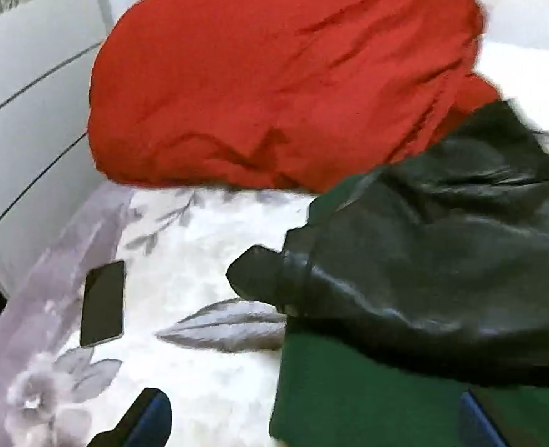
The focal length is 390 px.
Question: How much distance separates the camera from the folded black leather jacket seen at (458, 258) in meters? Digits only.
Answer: 0.24

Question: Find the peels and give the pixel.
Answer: Not in frame.

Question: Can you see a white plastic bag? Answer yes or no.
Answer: No.

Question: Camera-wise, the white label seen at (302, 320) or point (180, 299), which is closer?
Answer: Not in frame.

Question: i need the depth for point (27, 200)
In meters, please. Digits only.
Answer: 0.96

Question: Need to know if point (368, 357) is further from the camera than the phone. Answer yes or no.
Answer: No.

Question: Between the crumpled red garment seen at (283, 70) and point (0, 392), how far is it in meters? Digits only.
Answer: 0.61

